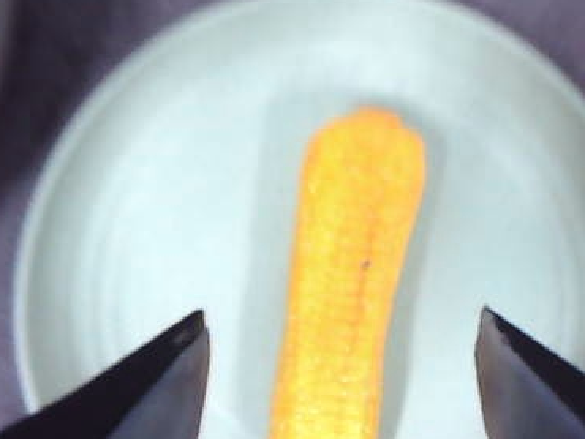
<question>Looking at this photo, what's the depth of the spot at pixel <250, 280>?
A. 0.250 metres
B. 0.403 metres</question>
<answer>A. 0.250 metres</answer>
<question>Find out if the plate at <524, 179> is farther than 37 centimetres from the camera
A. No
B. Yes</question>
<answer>A. No</answer>
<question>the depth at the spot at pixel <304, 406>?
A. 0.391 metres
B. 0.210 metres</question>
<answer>B. 0.210 metres</answer>
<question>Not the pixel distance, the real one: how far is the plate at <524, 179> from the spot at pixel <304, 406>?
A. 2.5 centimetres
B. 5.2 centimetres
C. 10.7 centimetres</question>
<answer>C. 10.7 centimetres</answer>
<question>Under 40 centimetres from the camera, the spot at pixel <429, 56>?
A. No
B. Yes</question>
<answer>B. Yes</answer>
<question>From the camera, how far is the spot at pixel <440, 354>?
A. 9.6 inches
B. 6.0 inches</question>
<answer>A. 9.6 inches</answer>
